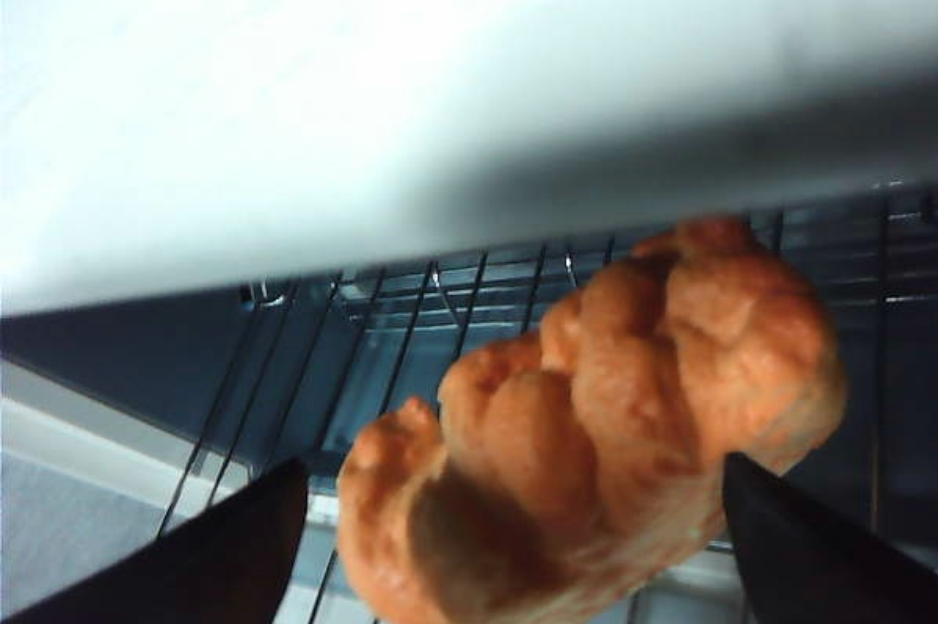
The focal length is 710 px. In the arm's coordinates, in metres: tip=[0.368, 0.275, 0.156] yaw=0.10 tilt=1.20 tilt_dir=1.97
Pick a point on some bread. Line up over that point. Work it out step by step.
Bread: pixel (596, 438)
Where the gripper would land: (520, 479)
Offset right in the image ≈ 0.015 m
Offset up in the image ≈ 0.005 m
Image right, in the arm's axes = (cos(yaw), sin(yaw)) = (cos(0.10), sin(0.10)) = (0.995, 0.100)
Image up, in the arm's axes = (-sin(yaw), cos(yaw)) = (-0.100, 0.995)
Move = offset right · image right + offset up · image up = 0.015 · (0.995, 0.100) + 0.005 · (-0.100, 0.995) = (0.014, 0.006) m
Target = tip + move = (0.368, 0.275) + (0.014, 0.006) = (0.382, 0.281) m
Distance to move = √(0.014² + 0.006²) = 0.015 m
Already lined up (within 0.02 m)? 0.015 < 0.02, so yes
